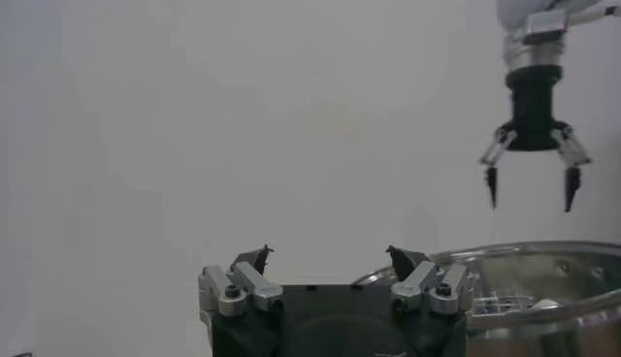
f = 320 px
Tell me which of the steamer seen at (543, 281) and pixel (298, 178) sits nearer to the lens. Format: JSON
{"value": "steamer seen at (543, 281)"}

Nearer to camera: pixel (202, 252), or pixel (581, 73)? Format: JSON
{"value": "pixel (202, 252)"}

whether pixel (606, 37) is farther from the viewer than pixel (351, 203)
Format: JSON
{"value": true}

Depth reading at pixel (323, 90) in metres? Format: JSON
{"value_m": 0.702}

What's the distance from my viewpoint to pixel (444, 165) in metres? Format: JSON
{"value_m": 0.719}

